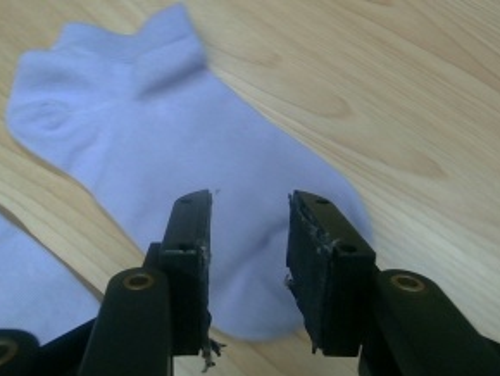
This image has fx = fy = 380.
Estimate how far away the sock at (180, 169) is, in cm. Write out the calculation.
True span: about 8.1 cm
Endpoints: (125, 229), (243, 104)
Span in pixels = sqrt((243 - 125)^2 + (229 - 104)^2) = 172 px
Depth = focal length * true span / span in pixels = 380 * 8.1 / 172 = 17.9 cm
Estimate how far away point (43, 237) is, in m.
0.17
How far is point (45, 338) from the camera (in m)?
0.16
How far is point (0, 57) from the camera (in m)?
0.19
